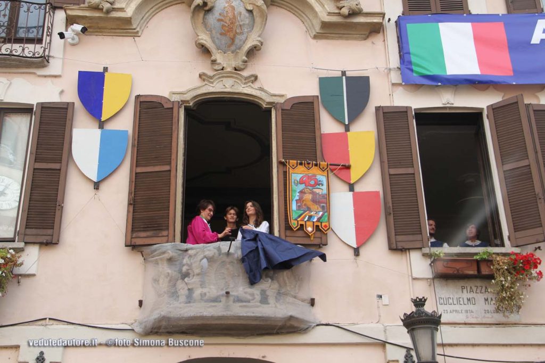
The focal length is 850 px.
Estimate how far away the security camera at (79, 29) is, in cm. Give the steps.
Edge pixels: (69, 27), (87, 30)
Actual size ≈ 26.5 cm
Size in the image = √((87 − 69)² + (30 − 27)²) = 18 px
Depth = focal length × actual size / size in the image = 850 × 26.5 / 18 = 1251.4 cm
